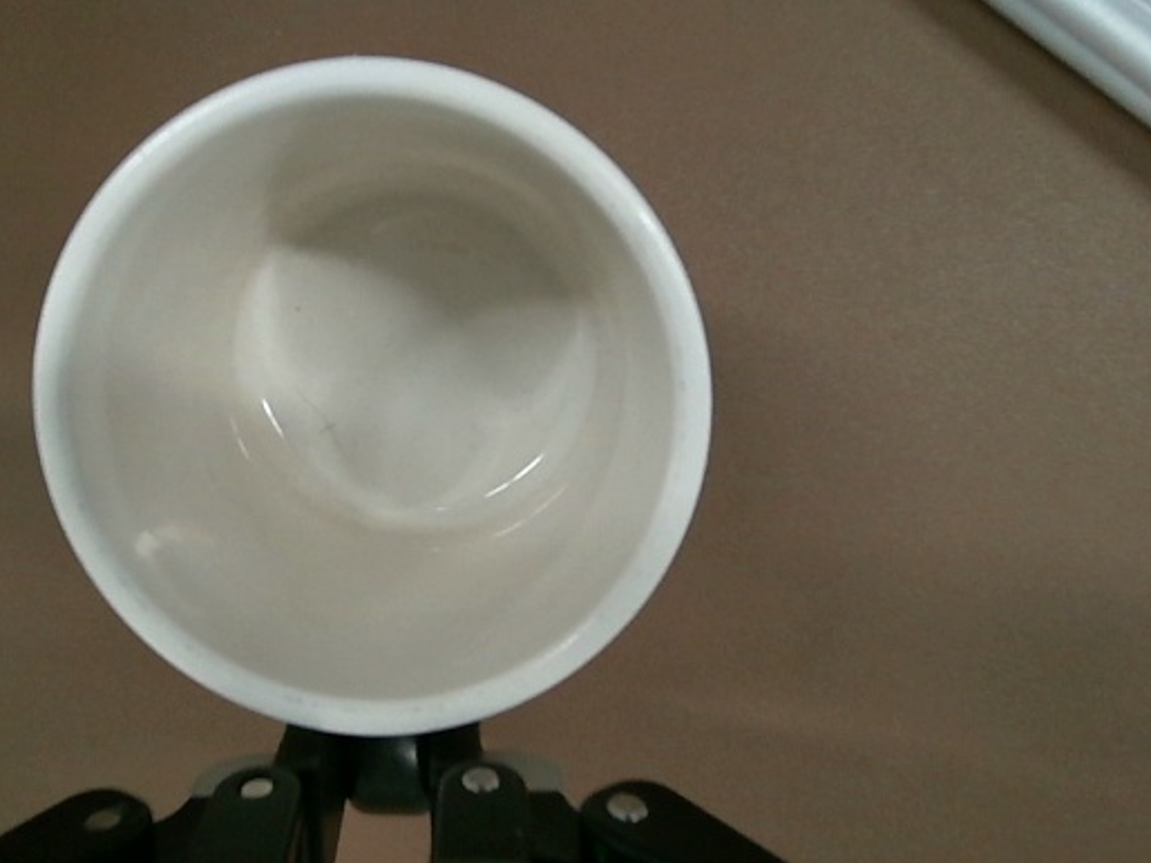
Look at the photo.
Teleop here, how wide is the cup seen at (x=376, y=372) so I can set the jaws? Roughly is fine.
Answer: 0.10 m.
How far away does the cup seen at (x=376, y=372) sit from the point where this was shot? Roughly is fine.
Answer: 0.20 m.
